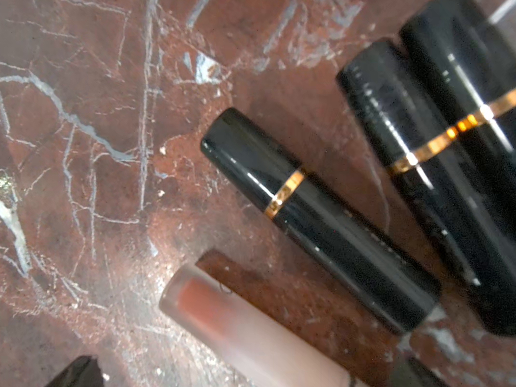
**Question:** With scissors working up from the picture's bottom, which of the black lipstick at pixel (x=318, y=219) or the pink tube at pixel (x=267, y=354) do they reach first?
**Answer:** The pink tube

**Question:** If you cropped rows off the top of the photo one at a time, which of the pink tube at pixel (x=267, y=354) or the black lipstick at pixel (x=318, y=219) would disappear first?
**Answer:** The black lipstick

